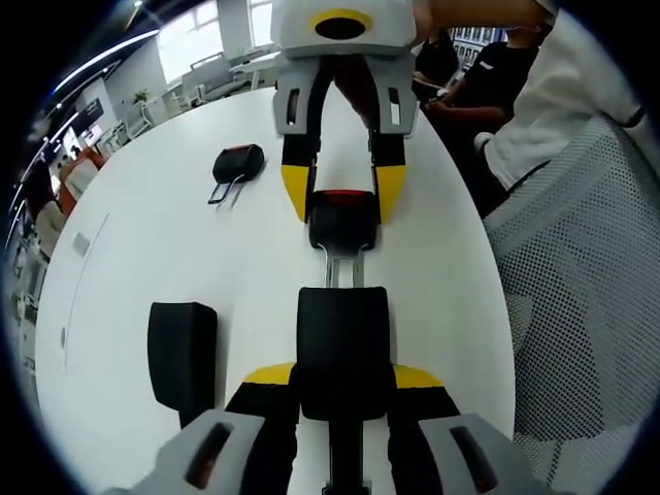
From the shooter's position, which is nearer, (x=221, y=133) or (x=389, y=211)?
(x=389, y=211)

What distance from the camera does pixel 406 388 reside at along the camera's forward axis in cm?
8.1

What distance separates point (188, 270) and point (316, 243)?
11.5cm

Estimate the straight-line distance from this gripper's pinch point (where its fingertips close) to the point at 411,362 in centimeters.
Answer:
4.3

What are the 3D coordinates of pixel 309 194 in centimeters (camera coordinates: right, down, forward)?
(-2.3, -5.3, 16.0)

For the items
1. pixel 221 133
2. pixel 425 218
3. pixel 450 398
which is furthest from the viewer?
pixel 221 133

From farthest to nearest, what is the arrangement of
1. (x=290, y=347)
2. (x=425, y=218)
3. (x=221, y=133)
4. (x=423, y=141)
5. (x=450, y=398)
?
(x=221, y=133) → (x=423, y=141) → (x=425, y=218) → (x=290, y=347) → (x=450, y=398)

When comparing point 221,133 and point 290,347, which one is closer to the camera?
point 290,347

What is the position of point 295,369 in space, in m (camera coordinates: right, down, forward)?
(-0.022, 0.051, 0.096)

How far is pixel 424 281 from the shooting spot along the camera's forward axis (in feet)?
0.50

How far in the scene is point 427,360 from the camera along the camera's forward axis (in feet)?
0.41

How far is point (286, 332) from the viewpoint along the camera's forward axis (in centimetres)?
13.4

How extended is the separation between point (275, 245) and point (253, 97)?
48.5cm

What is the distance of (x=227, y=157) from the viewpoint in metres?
0.20

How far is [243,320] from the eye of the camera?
0.451 feet

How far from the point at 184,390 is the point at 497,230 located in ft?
0.93

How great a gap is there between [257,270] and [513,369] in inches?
8.38

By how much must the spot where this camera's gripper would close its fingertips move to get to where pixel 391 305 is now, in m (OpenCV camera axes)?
(0.031, -0.030, 0.028)

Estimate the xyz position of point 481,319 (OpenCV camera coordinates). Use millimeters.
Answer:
(105, 41, 136)

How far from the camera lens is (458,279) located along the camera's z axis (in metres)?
0.15

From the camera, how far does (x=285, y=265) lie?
159 mm

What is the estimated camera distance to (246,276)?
0.15 m

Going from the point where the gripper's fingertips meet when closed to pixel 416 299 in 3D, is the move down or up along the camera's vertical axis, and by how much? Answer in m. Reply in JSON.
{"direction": "up", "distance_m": 0.034}

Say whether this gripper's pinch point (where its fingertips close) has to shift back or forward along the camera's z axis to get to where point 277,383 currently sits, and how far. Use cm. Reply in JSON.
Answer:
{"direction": "back", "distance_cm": 3.1}

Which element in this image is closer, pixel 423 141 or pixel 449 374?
pixel 449 374

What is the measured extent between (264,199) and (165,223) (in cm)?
12.5

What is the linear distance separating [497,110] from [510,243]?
65.9 cm
